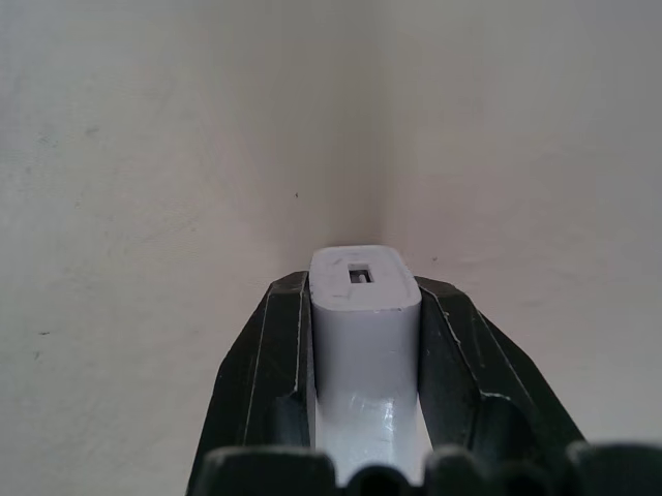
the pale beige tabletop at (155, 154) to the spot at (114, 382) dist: 7.4 centimetres
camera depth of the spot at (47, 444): 13.5 centimetres
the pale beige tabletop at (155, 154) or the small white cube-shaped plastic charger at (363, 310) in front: the small white cube-shaped plastic charger
